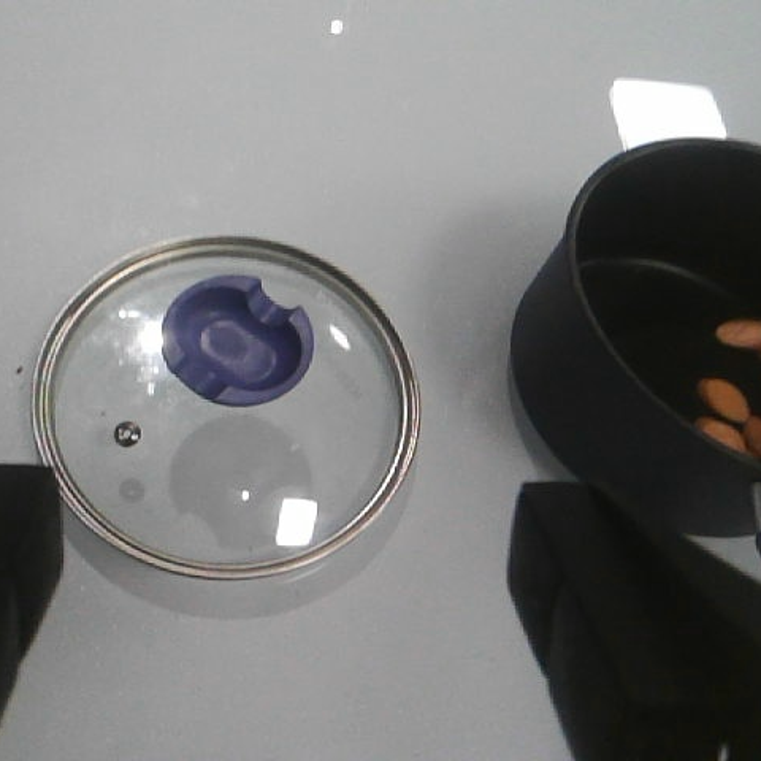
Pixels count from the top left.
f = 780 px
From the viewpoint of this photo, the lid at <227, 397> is 29.7 centimetres away.
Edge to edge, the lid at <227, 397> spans 17.2 centimetres.
